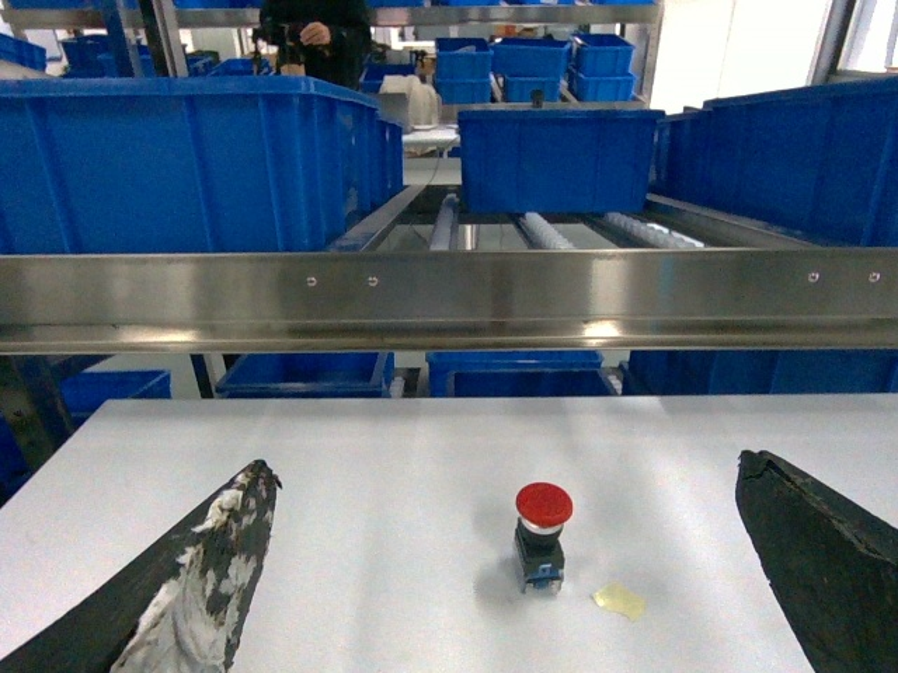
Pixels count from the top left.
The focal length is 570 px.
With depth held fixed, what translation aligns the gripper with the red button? Right: 0.048 m; down: 0.215 m.
